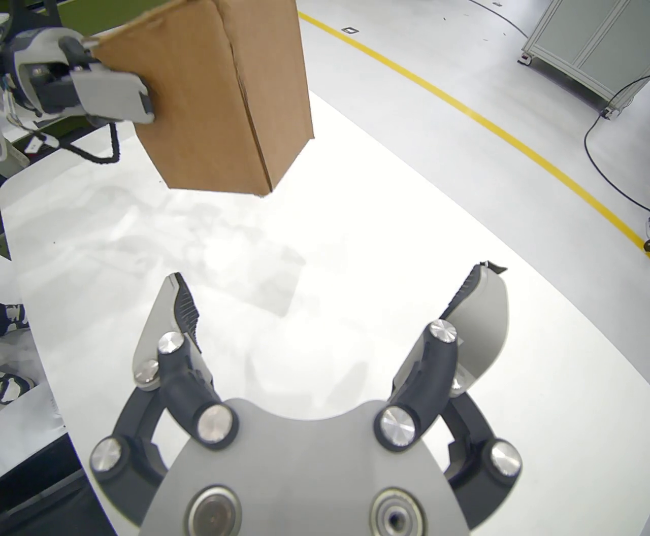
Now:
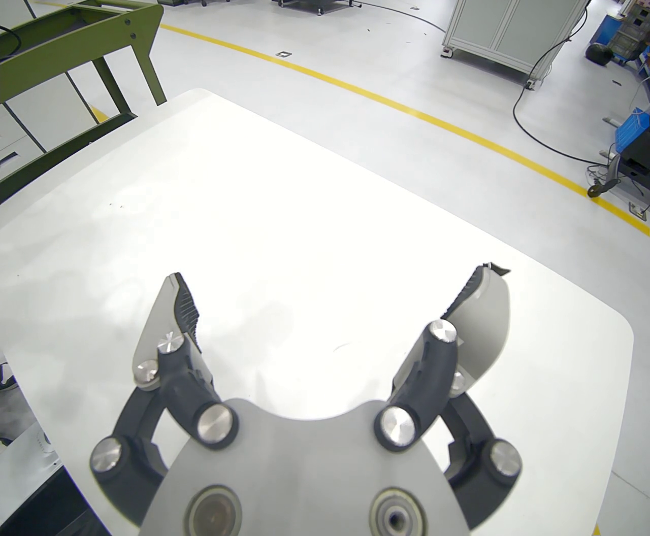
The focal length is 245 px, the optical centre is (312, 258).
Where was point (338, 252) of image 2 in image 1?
[397, 286]
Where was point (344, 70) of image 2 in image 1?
[411, 58]
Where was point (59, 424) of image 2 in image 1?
[77, 418]
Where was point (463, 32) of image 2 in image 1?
[546, 41]
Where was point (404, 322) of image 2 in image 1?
hidden
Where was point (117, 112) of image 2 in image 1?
hidden
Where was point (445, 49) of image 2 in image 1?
[523, 56]
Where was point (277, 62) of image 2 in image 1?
[342, 38]
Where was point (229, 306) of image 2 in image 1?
[271, 326]
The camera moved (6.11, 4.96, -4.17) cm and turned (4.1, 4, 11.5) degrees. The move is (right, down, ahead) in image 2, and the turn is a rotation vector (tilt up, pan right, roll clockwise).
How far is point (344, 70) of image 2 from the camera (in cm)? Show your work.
Match in image 1: (411, 58)
Lens distortion: too large to triangulate
Depth by eye ≈ 208.5 cm
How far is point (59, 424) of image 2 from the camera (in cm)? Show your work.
Match in image 1: (77, 418)
Lens distortion: too large to triangulate
Depth by eye ≈ 26.3 cm
